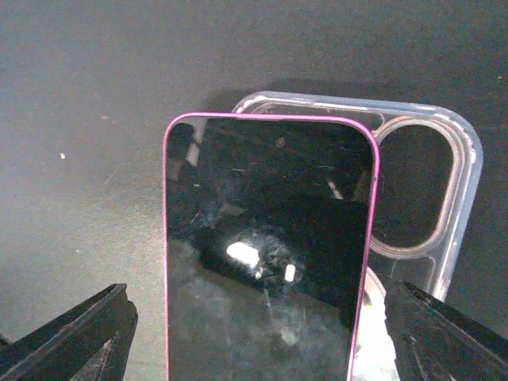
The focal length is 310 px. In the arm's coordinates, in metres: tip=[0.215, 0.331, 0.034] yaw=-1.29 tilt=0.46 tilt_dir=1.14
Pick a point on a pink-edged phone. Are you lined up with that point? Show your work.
Pink-edged phone: pixel (271, 194)
Spot straight below the gripper: (264, 293)
Offset right in the picture ≈ 0.002 m
Offset up in the picture ≈ 0.033 m
Picture right, in the arm's axes = (cos(yaw), sin(yaw)) = (cos(-1.29), sin(-1.29)) = (0.277, -0.961)
Picture up, in the arm's axes = (-sin(yaw), cos(yaw)) = (0.961, 0.277)
Move = offset right × picture right + offset up × picture up = 0.002 × (0.277, -0.961) + 0.033 × (0.961, 0.277) = (0.032, 0.007) m
Target = tip + move = (0.215, 0.331) + (0.032, 0.007) = (0.247, 0.338) m
Distance to move = √(0.032² + 0.007²) = 0.033 m
Lined up (within 0.02 m)? 0.033 ≥ 0.02, so no
